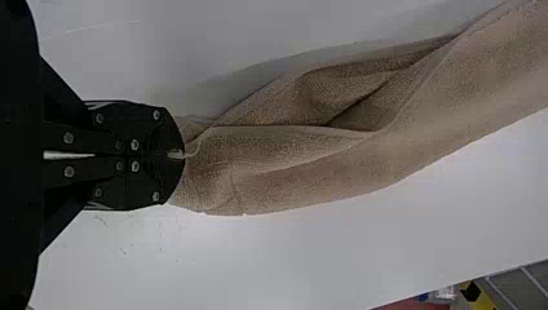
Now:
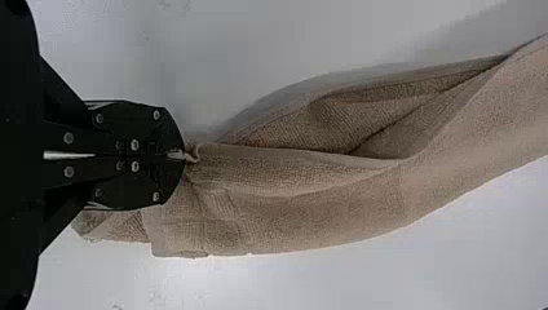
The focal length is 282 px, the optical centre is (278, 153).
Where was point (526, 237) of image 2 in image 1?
[484, 201]
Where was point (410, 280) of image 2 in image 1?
[372, 229]
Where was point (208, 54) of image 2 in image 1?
out of view
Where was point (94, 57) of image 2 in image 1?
out of view
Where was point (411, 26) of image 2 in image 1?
out of view
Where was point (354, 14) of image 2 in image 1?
out of view
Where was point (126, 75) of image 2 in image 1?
out of view
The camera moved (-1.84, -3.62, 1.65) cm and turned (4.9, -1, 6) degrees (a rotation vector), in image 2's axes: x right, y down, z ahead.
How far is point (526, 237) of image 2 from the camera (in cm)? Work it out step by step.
Match in image 1: (484, 201)
Lens distortion: small
With the camera's turn undone = (484, 201) rotated by (-4.9, 1, -6) degrees = (500, 204)
Parallax in y = 204 - 237 = -33 px
Pixels from centre = 204 - 153 = 51 px
Depth = (focal length · move down - pixels from centre · move ahead) / parallax = (282 · (-3.62) - 51 · 1.65) / (-33) = (-1020.84 - 84.15) / (-33) = -1104.99 / (-33) = 33.5 cm
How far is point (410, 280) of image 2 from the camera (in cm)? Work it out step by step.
Match in image 1: (372, 229)
Lens distortion: small
With the camera's turn undone = (372, 229) rotated by (-4.9, 1, -6) degrees = (389, 245)
Parallax in y = 245 - 280 = -35 px
Pixels from centre = 245 - 153 = 92 px
Depth = (focal length · move down - pixels from centre · move ahead) / parallax = (282 · (-3.62) - 92 · 1.65) / (-35) = (-1020.84 - 151.8) / (-35) = -1172.64 / (-35) = 33.5 cm
